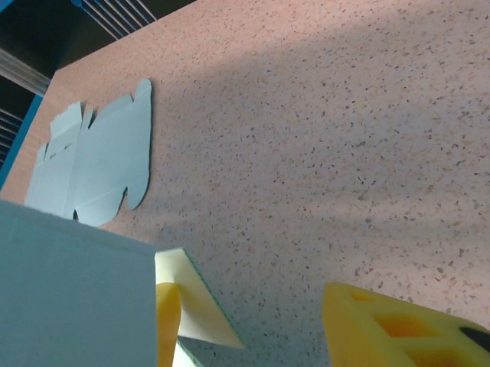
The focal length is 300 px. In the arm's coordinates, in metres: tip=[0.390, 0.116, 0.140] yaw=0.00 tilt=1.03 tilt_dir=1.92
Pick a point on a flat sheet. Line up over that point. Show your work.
Flat sheet: at (99, 164)
Spot straight below the gripper: (350, 318)
Error right in the image ≈ -0.315 m
Error up in the image ≈ 0.214 m
Image right, in the arm's axes = (cos(yaw), sin(yaw)) = (cos(0.00), sin(0.00)) = (1.000, 0.000)
Image up, in the arm's axes = (-sin(yaw), cos(yaw)) = (0.000, 1.000)
Move = error right · image right + error up · image up = -0.315 · (1.000, 0.000) + 0.214 · (0.000, 1.000) = (-0.315, 0.214) m
Goal = tip + move = (0.390, 0.116) + (-0.315, 0.214) = (0.075, 0.330) m
Length of the move = √((-0.315)² + 0.214²) = 0.381 m
Lined up before the move (within 0.02 m)? 0.381 ≥ 0.02, so no
